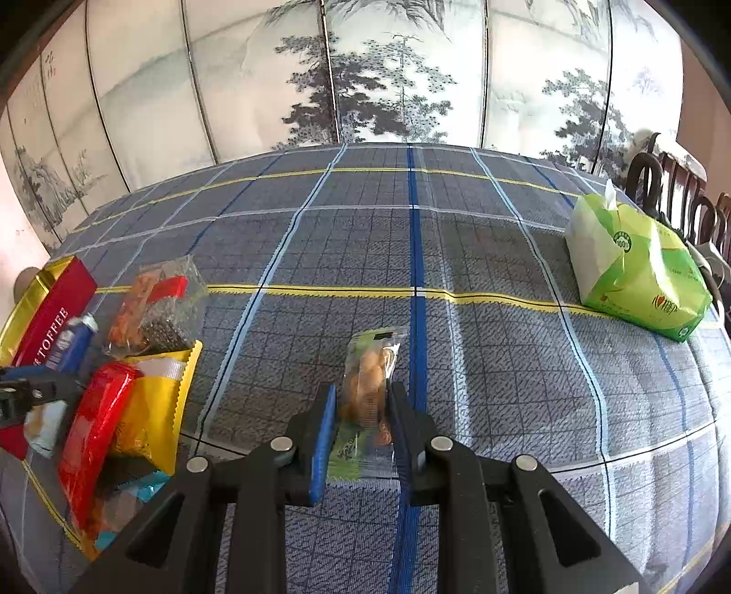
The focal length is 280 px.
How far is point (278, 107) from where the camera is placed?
695 millimetres

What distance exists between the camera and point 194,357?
130mm

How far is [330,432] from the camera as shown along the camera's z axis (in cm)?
8.8

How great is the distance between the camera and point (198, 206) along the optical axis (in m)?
0.30

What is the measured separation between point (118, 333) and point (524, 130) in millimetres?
1131

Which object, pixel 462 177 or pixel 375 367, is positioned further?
pixel 462 177

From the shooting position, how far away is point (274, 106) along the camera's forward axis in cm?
69.2

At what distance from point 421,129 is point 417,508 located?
3.172 ft

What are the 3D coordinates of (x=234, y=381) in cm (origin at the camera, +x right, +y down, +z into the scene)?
(-6.8, 3.5, 14.0)

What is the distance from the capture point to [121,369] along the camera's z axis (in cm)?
11.7

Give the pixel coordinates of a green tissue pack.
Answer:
(640, 270)

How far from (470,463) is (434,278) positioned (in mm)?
132

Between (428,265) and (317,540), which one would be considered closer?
(317,540)

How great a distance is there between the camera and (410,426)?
8.6 cm

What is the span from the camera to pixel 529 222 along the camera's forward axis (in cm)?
22.4

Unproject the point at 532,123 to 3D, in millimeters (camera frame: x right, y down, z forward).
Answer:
(594, -666, 658)

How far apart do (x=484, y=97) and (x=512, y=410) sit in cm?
97.9

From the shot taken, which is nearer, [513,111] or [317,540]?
[317,540]
